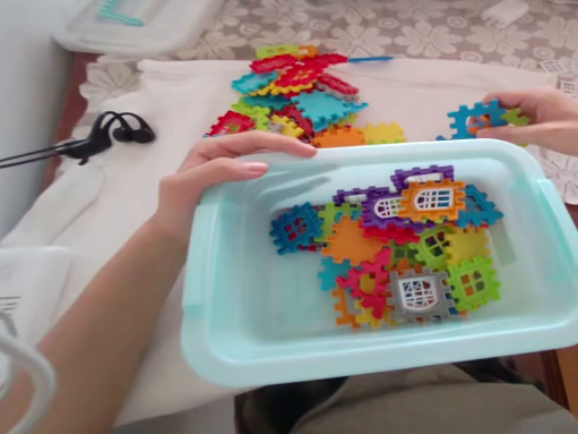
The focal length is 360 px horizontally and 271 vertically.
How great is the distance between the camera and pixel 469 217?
10.38 inches

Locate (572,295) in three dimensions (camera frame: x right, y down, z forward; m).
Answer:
(0.169, 0.065, 0.195)

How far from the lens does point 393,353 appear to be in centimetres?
20.3

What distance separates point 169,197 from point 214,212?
37 mm

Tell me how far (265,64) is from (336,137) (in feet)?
0.497

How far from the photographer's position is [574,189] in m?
0.324

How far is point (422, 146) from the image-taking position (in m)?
0.251

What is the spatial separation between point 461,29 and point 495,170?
351mm

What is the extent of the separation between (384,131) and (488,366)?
463 millimetres

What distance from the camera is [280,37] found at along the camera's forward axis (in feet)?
1.500

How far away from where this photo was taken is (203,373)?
226mm

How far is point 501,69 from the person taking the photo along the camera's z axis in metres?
0.361

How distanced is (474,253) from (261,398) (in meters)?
0.392

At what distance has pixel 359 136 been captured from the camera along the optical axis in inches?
14.03

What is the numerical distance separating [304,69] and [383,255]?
11.08 inches

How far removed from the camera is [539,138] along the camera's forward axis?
0.804 ft

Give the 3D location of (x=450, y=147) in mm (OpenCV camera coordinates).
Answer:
(121, -68, 245)

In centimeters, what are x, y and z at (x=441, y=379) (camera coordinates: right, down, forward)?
(19.6, 26.9, 47.4)

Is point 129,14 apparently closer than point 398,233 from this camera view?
No
